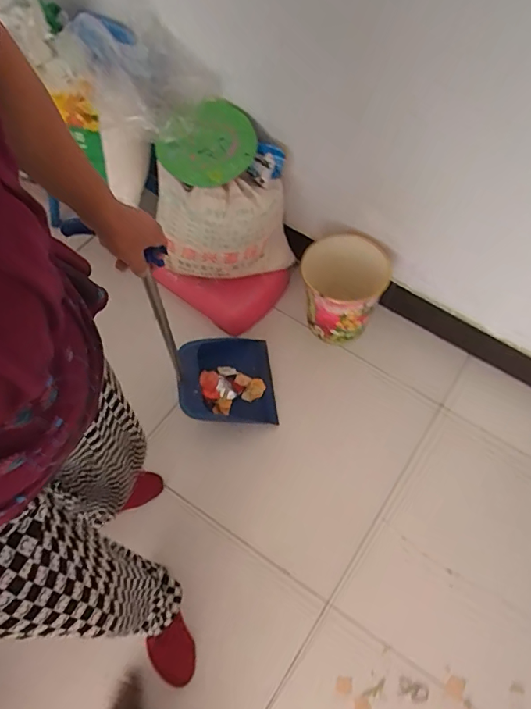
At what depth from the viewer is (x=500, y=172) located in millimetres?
769

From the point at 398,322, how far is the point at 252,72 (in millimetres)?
761

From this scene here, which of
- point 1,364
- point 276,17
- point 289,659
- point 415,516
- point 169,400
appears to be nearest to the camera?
point 1,364

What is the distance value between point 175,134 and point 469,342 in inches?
38.57

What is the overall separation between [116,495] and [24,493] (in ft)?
1.754

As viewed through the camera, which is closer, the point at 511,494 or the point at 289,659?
the point at 289,659

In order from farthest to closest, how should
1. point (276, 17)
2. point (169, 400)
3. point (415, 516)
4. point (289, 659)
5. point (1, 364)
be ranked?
point (169, 400), point (415, 516), point (289, 659), point (276, 17), point (1, 364)

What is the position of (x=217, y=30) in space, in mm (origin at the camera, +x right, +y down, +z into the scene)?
(-99, -704, 1089)

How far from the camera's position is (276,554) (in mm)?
1119

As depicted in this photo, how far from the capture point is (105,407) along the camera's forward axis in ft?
1.835

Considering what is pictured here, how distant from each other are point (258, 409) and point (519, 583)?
30.74 inches

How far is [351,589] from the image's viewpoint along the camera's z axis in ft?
3.484

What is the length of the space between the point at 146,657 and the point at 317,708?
1.260 feet

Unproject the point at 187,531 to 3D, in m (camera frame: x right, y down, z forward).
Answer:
(-0.189, 0.442, 1.154)

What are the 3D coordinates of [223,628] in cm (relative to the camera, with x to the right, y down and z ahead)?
(-9.5, 63.8, 105.9)

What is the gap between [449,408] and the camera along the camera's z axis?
1301mm

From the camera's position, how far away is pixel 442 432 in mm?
1277

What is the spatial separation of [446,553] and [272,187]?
1.033 m

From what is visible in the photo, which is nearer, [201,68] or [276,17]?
[276,17]

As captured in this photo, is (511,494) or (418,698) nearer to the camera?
(418,698)

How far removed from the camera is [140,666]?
99.8 cm

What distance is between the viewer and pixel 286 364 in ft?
4.589

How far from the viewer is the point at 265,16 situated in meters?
0.935
